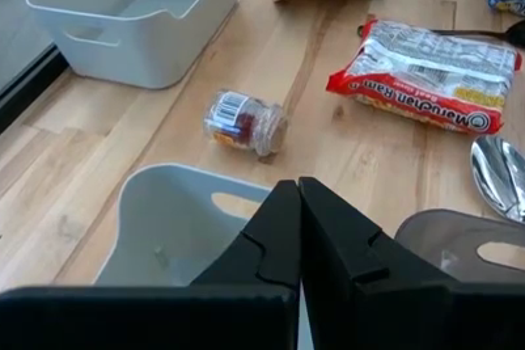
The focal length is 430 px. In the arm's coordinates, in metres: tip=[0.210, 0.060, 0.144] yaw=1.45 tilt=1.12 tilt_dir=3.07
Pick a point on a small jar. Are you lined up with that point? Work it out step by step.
Small jar: at (246, 123)
Where the gripper would land if lowered straight down: below the picture
Gap right in the picture ~ -0.031 m
Gap up in the picture ~ 0.153 m
Picture right, in the arm's axes = (cos(yaw), sin(yaw)) = (cos(1.45), sin(1.45)) = (0.121, 0.993)
Picture up, in the arm's axes = (-sin(yaw), cos(yaw)) = (-0.993, 0.121)
Move = gap right * picture right + gap up * picture up = -0.031 * (0.121, 0.993) + 0.153 * (-0.993, 0.121) = (-0.156, -0.012) m
New position = tip + move = (0.210, 0.060) + (-0.156, -0.012) = (0.054, 0.048) m
Distance to move = sqrt((-0.156)**2 + (-0.012)**2) = 0.156 m
Lined up (within 0.02 m)? 0.156 >= 0.02, so no
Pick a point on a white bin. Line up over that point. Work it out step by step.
White bin: at (142, 0)
Where the gripper would land if lowered straight down: below the picture
Gap right in the picture ~ -0.162 m
Gap up in the picture ~ 0.385 m
Picture right, in the arm's axes = (cos(yaw), sin(yaw)) = (cos(1.45), sin(1.45)) = (0.121, 0.993)
Picture up, in the arm's axes = (-sin(yaw), cos(yaw)) = (-0.993, 0.121)
Move = gap right * picture right + gap up * picture up = -0.162 * (0.121, 0.993) + 0.385 * (-0.993, 0.121) = (-0.402, -0.114) m
New position = tip + move = (0.210, 0.060) + (-0.402, -0.114) = (-0.192, -0.054) m
Distance to move = sqrt((-0.402)**2 + (-0.114)**2) = 0.418 m
Lined up already (within 0.02 m)? 0.418 >= 0.02, so no
